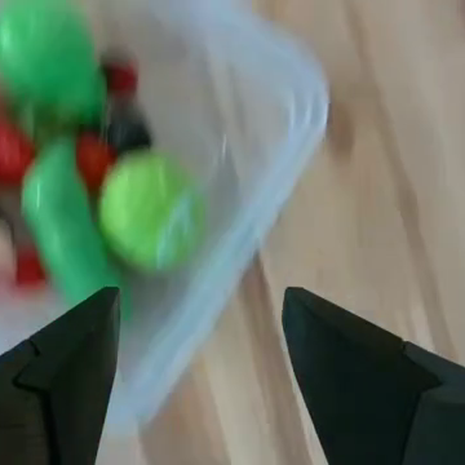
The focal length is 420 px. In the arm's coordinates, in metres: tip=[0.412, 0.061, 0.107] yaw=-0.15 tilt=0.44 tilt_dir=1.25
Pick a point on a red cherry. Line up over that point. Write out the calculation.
Red cherry: pixel (12, 150)
Going straight down, the gripper lands at: (175, 290)
Error right in the picture ≈ -0.080 m
Error up in the picture ≈ 0.068 m
Picture right, in the arm's axes = (cos(yaw), sin(yaw)) = (cos(-0.15), sin(-0.15)) = (0.989, -0.149)
Picture up, in the arm's axes = (-sin(yaw), cos(yaw)) = (0.149, 0.989)
Move = error right · picture right + error up · picture up = -0.080 · (0.989, -0.149) + 0.068 · (0.149, 0.989) = (-0.069, 0.079) m
Target = tip + move = (0.412, 0.061) + (-0.069, 0.079) = (0.343, 0.140) m
Length of the move = √((-0.069)² + 0.079²) = 0.105 m
Lined up to begin with (within 0.02 m)? 0.105 ≥ 0.02, so no
